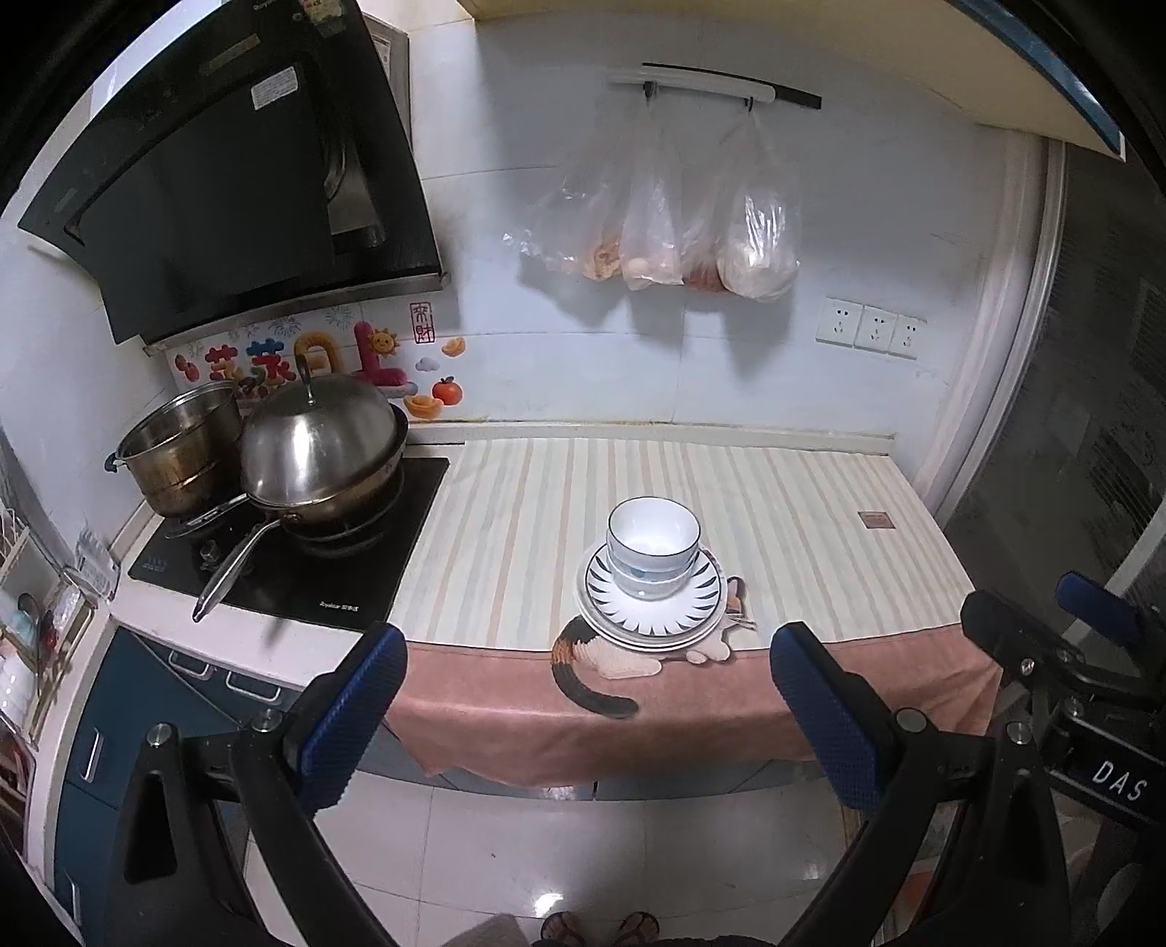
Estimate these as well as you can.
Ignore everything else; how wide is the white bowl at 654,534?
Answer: It measures about 4.4 inches.
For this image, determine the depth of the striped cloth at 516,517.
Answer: Roughly 28.2 inches.
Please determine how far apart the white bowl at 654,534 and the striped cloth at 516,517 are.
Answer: ~10.0 inches
